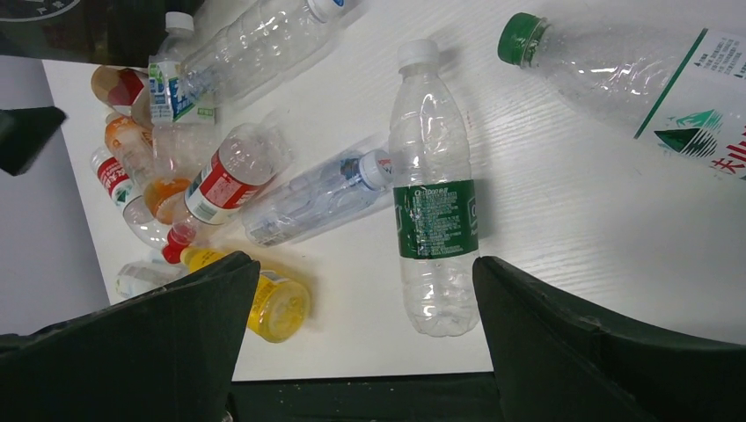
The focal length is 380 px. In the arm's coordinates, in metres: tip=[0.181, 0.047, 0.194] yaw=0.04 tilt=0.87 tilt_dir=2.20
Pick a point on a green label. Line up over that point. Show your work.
Green label: pixel (436, 207)
Going straight down, the gripper lands at: (498, 196)
Offset right in the picture ~ -0.028 m
Offset up in the picture ~ -0.003 m
Picture right, in the arm's axes = (cos(yaw), sin(yaw)) = (cos(0.04), sin(0.04)) = (0.999, 0.040)
Picture up, in the arm's axes = (-sin(yaw), cos(yaw)) = (-0.040, 0.999)
Move = offset right * picture right + offset up * picture up = -0.028 * (0.999, 0.040) + (-0.003) * (-0.040, 0.999) = (-0.028, -0.004) m
New position = tip + move = (0.181, 0.047) + (-0.028, -0.004) = (0.153, 0.043) m
Distance to move = sqrt((-0.028)**2 + (-0.004)**2) = 0.028 m
Lined up before the move (within 0.02 m)? 0.028 >= 0.02, so no
